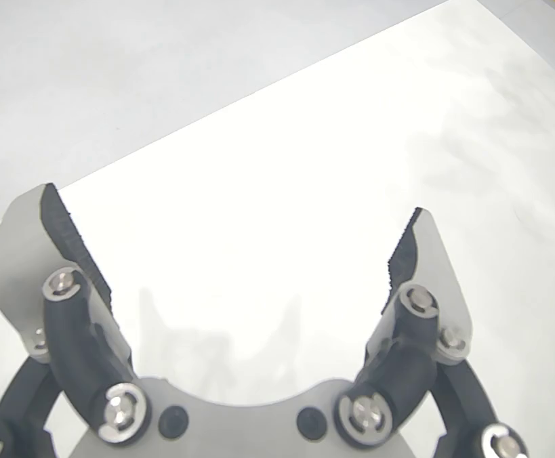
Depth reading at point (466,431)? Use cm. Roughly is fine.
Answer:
About 8 cm.
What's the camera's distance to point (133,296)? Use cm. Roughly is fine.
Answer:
25 cm, roughly.
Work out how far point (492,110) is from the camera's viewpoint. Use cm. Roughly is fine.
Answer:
That's 46 cm.
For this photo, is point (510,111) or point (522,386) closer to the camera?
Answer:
Point (522,386) is closer.
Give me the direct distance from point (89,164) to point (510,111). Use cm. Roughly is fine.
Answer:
I get 99 cm.
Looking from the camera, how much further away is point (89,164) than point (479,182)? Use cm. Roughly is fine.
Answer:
Around 50 cm, I think.
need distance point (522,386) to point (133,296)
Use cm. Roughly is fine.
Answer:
Just about 36 cm.
